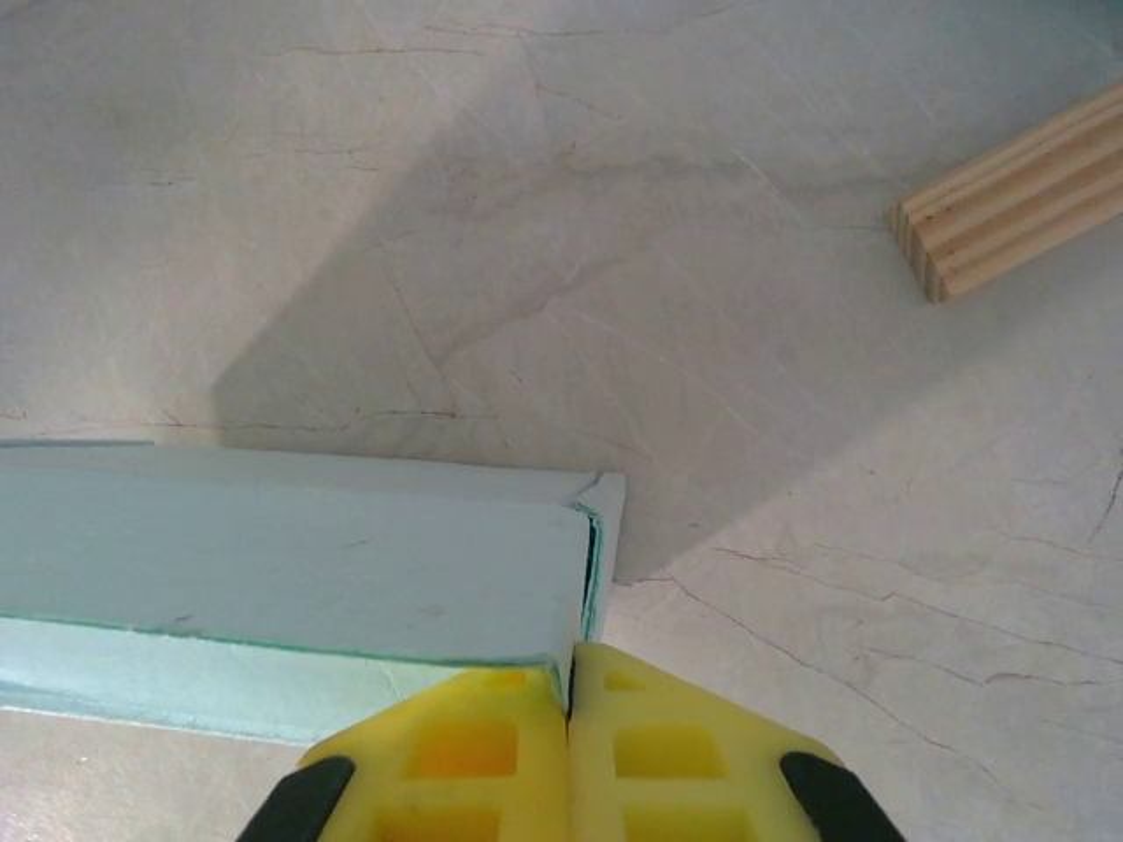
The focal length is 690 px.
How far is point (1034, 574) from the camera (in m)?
0.19
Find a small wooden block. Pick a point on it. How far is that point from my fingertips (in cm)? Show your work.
Where the fingertips would meet: pixel (564, 683), depth ≈ 9.3 cm
Small wooden block: pixel (1046, 185), depth ≈ 17.0 cm
Forward = object depth - fingertip depth = 17.0 - 9.3 = 7.7 cm
Right of the fingertips ≈ 12.2 cm
Down from the fingertips ≈ -9.5 cm
Distance = √(forward² + right² + down²) = √(7.7² + 12.2² + (-9.5)²) = 17.3 cm
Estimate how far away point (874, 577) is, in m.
0.20
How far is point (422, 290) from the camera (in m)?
0.21
